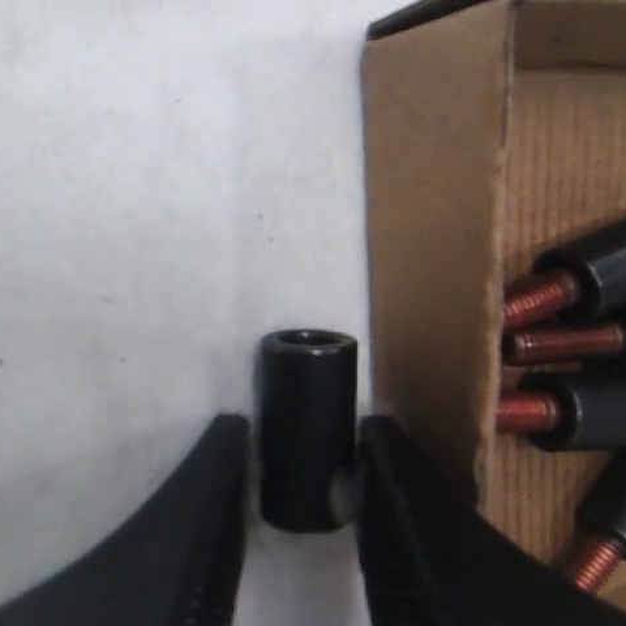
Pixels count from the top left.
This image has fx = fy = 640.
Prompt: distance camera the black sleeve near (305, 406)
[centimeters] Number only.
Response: 10.5

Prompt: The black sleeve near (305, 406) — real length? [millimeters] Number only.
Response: 35

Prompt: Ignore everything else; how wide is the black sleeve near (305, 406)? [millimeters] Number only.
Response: 17

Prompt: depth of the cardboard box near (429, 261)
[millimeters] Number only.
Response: 105

